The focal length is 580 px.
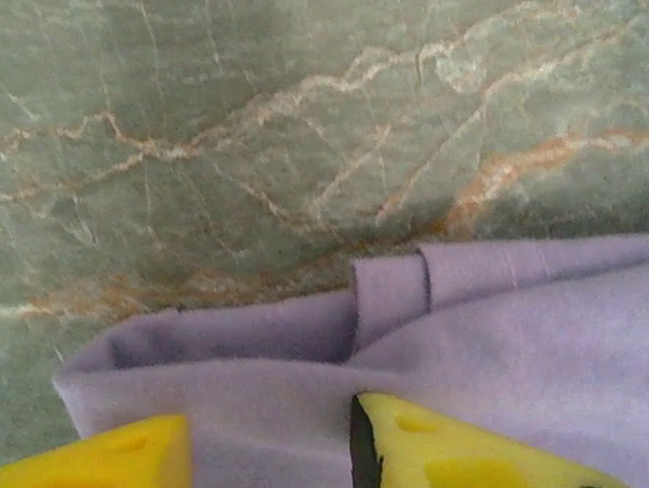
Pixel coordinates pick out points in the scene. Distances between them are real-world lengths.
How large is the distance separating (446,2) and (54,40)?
7.0 cm

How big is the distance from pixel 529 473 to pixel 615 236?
6.6 centimetres

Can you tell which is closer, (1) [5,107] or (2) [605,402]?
(1) [5,107]

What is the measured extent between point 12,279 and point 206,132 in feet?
0.15

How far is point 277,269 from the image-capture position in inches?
4.61

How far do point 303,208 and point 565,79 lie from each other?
0.06 meters

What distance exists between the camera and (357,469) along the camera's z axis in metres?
0.09

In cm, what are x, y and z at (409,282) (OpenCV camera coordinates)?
(1.6, 0.7, 11.2)

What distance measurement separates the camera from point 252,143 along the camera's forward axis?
10.7cm

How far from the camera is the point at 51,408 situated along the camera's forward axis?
0.12m

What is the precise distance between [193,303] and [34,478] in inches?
2.02

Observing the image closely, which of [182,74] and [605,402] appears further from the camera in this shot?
[605,402]

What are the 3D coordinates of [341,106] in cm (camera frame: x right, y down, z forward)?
(0.3, -2.6, 10.8)

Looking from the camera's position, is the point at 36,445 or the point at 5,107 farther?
the point at 36,445

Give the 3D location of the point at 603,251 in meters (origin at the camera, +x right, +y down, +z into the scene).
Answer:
(0.054, 0.001, 0.120)

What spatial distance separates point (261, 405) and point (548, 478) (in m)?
0.05

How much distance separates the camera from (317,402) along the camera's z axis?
0.361ft

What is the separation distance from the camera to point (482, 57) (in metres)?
0.11

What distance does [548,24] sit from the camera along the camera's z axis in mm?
111

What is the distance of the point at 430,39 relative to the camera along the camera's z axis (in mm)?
108

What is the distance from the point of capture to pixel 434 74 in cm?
11.0
